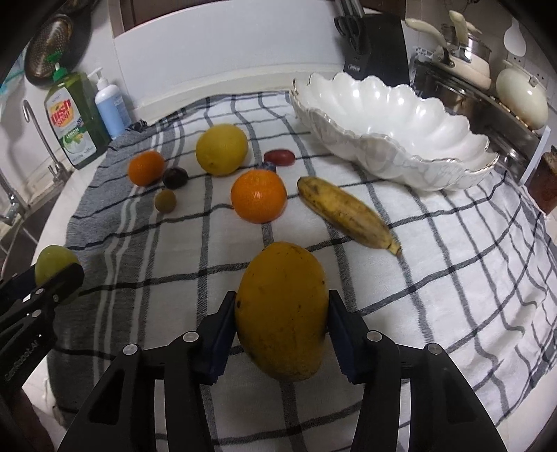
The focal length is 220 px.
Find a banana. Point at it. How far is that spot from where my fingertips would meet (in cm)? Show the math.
Where the fingertips would meet: at (283, 298), depth ≈ 12.9 cm
Banana: at (329, 201), depth ≈ 16.3 cm
Forward = object depth - fingertip depth = 16.3 - 12.9 = 3.4 cm
Right of the fingertips ≈ 3.7 cm
Down from the fingertips ≈ -6.6 cm
Total distance = √(forward² + right² + down²) = √(3.4² + 3.7² + (-6.6)²) = 8.3 cm
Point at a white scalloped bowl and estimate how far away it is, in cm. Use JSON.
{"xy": [403, 137], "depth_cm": 27.0}
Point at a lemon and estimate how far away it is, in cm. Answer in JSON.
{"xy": [221, 150], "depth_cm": 18.9}
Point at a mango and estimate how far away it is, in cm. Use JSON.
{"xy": [281, 306], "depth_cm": 9.3}
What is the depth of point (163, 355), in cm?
6.5
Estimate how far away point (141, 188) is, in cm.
22.3
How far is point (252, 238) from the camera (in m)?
0.174
